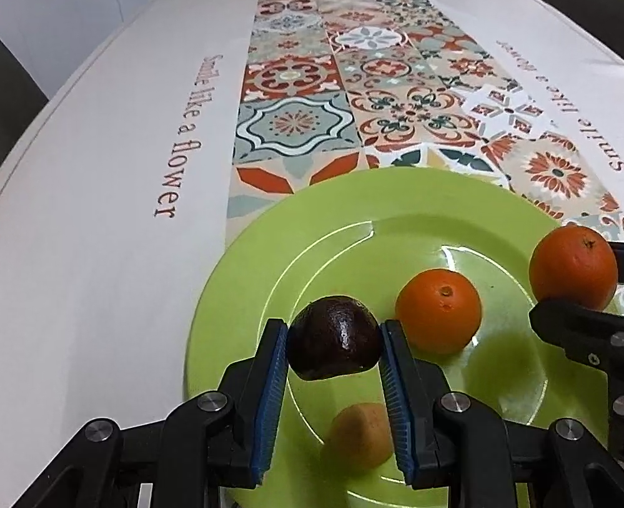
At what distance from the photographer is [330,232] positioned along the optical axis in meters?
0.212

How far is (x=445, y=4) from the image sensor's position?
52.0 cm

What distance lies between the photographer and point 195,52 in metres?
0.434

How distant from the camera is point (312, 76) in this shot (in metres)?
0.356

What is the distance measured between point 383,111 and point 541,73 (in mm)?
230

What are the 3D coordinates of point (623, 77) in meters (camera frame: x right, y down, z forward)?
(0.441, -0.245, 0.367)

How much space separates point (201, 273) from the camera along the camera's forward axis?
0.721ft

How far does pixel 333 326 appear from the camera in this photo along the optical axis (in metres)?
0.109

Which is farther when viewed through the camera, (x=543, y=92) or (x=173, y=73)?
(x=173, y=73)

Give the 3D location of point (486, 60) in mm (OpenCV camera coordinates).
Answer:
(200, -221, 370)

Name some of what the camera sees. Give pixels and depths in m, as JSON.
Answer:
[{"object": "small orange", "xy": [438, 309], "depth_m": 0.153}, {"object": "green plate", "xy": [274, 245], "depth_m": 0.203}, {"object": "dark fruit", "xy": [333, 338], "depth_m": 0.108}, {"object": "worktop", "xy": [87, 196], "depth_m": 0.275}]

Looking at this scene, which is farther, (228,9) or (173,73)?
(228,9)

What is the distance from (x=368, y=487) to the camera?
135mm

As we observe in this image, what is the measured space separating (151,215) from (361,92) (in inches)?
8.43

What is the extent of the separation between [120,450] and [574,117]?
0.418 m

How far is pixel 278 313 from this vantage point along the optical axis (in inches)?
7.38

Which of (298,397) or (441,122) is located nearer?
(298,397)

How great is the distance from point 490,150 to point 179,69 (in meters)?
0.359
